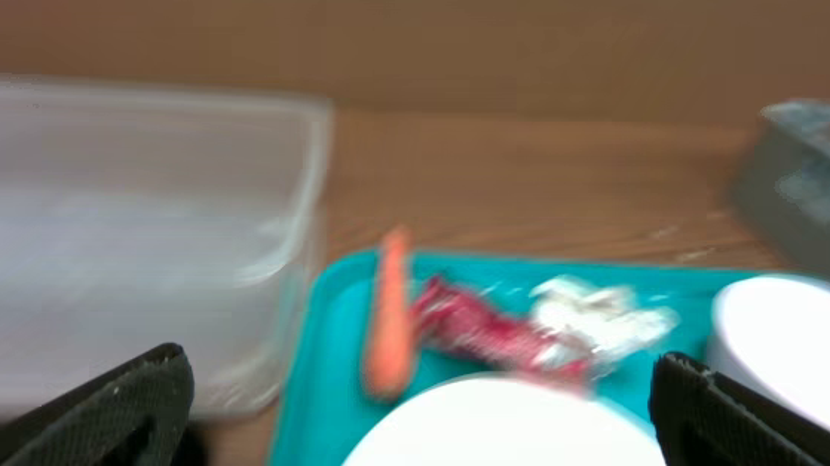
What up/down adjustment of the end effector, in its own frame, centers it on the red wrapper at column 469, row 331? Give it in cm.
The gripper should go 13.0 cm down.
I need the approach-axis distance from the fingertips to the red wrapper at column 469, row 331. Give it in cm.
Around 15.9 cm to go.
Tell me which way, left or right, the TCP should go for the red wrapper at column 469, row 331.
Pretty sure it's right.
